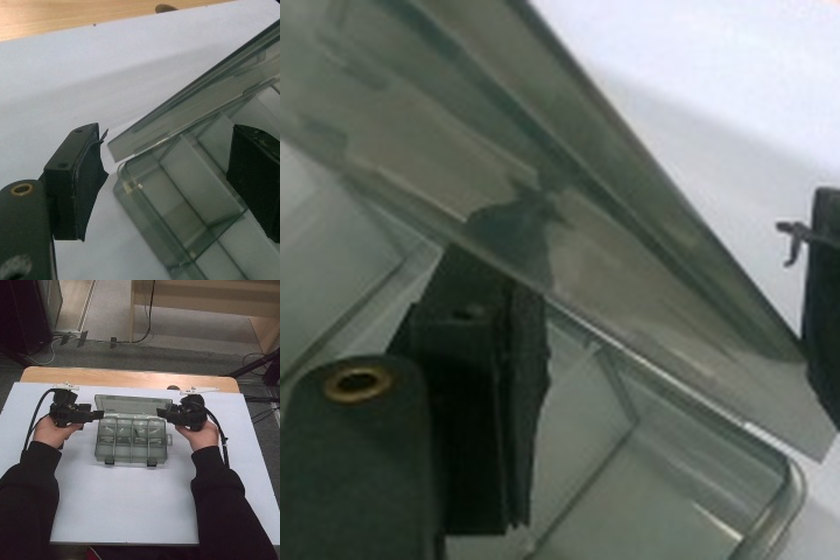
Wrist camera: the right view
(1) I'm trying to tell which is farther from the camera, the spot at [383, 216] or the spot at [817, 501].
Solution: The spot at [383, 216].
(2) Is the spot at [753, 544] out past 9.6 centimetres from the camera? (Y/N)
Solution: Y.
(3) Is the spot at [415, 343] nearer the camera than the spot at [398, 280], or is it the reverse?
Solution: The spot at [415, 343].
(4) Depth to the spot at [721, 61], please. Say it as you would aloud.
Solution: Twenty-six centimetres.
(5) What's the spatial distance between the spot at [721, 61] and the spot at [398, 280]? Say it as you would aloud.
Solution: Thirteen centimetres.
(6) Tell me the distance from the camera to the spot at [316, 301]. Say it as you would aloud.
Solution: Twenty-three centimetres.
